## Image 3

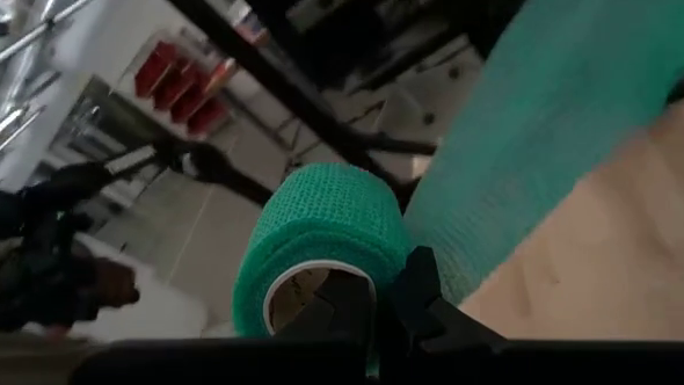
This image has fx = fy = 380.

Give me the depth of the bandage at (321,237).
The camera is 9 cm from the bandage at (321,237).
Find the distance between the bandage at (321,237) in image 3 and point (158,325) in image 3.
Just about 297 cm.
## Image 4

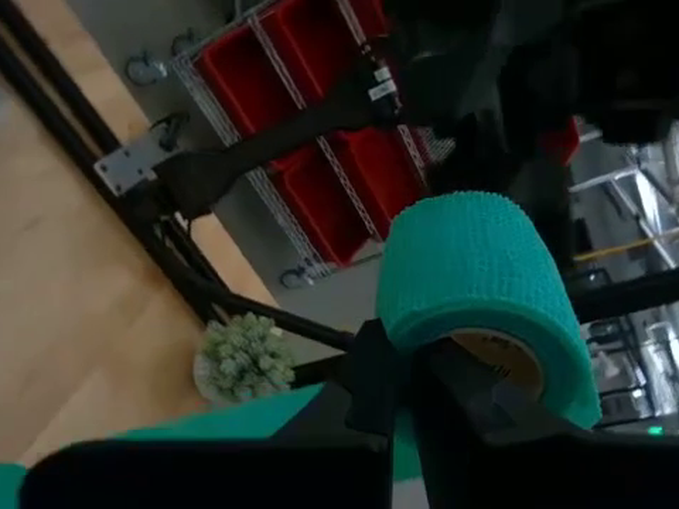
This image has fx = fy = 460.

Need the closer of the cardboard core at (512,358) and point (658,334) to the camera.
The cardboard core at (512,358) is closer to the camera.
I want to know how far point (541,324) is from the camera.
Its depth is about 9 cm.
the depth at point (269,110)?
Point (269,110) sits about 195 cm away.
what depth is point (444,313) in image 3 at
6 cm or so.
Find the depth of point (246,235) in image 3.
Roughly 317 cm.
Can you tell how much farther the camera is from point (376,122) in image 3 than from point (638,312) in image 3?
About 227 cm further away.
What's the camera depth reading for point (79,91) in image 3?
It's 472 cm away.
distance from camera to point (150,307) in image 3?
Roughly 269 cm.
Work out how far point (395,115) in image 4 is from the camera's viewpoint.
It's about 55 cm away.
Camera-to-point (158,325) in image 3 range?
Roughly 260 cm.
